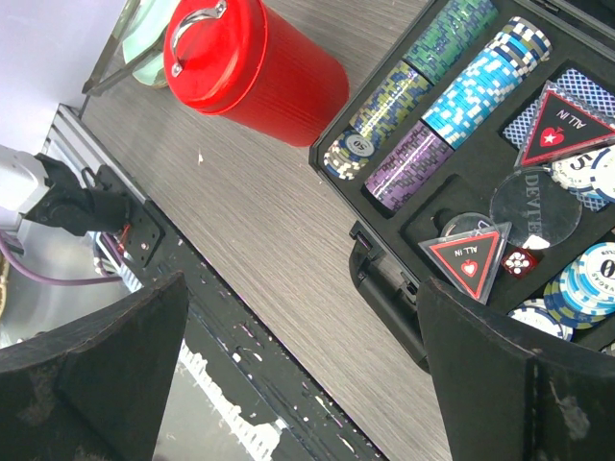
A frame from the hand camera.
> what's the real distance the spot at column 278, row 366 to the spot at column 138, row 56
0.484 m
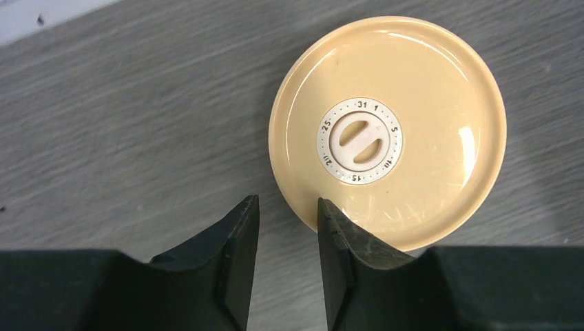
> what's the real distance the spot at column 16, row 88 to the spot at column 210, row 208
0.123 m
